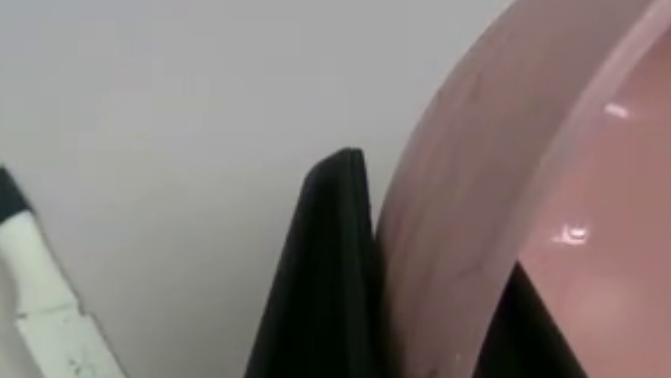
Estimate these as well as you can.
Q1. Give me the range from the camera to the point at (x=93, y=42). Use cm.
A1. 40.3 centimeters

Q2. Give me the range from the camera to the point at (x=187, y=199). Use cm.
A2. 37.1 centimeters

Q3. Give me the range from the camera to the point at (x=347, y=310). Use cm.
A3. 8.7 centimeters

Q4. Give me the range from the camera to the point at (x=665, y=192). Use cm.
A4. 14.8 centimeters

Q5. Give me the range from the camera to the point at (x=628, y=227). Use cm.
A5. 14.8 centimeters

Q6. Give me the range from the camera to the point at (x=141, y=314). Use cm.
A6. 33.4 centimeters

